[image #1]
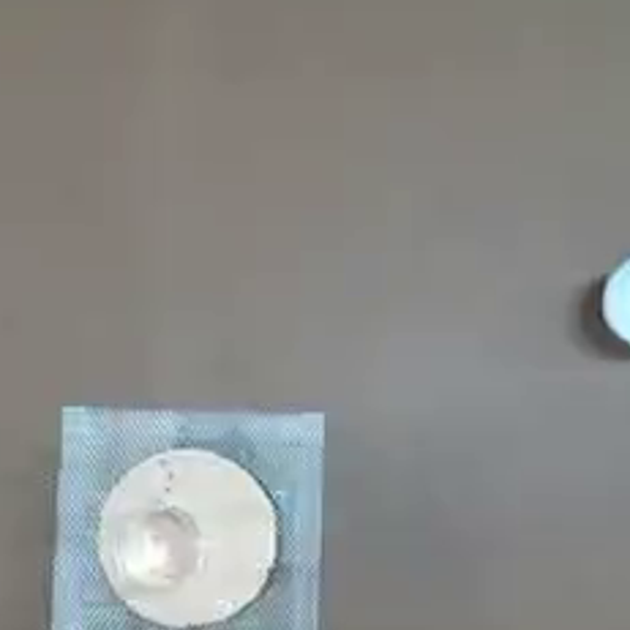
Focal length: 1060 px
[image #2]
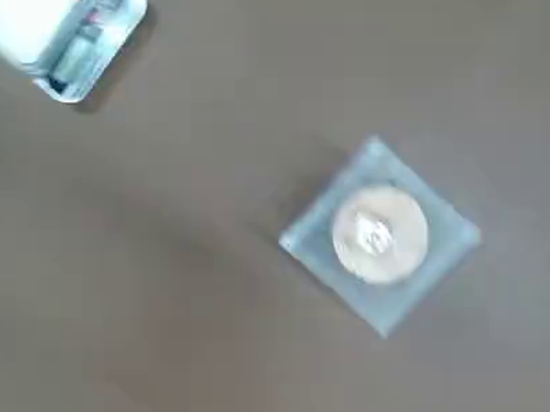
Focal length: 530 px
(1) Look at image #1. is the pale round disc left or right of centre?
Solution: Left.
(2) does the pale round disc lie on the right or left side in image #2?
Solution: Right.
